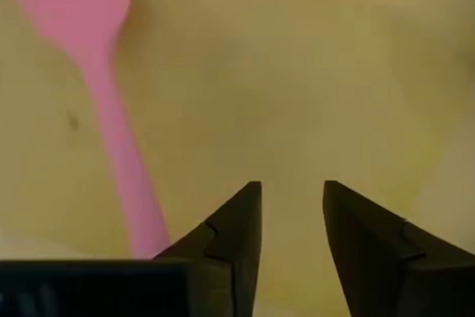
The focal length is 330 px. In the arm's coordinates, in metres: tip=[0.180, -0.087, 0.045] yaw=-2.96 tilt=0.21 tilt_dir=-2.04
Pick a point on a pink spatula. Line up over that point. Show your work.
Pink spatula: at (103, 87)
Where the gripper would land: (267, 154)
Offset right in the image ≈ -0.074 m
Offset up in the image ≈ 0.034 m
Image right, in the arm's axes = (cos(yaw), sin(yaw)) = (cos(-2.96), sin(-2.96)) = (-0.984, -0.181)
Image up, in the arm's axes = (-sin(yaw), cos(yaw)) = (0.181, -0.984)
Move = offset right · image right + offset up · image up = -0.074 · (-0.984, -0.181) + 0.034 · (0.181, -0.984) = (0.079, -0.020) m
Goal = tip + move = (0.180, -0.087) + (0.079, -0.020) = (0.259, -0.107) m
Length of the move = √(0.079² + (-0.020)²) = 0.081 m
Lined up already (within 0.02 m)? 0.081 ≥ 0.02, so no
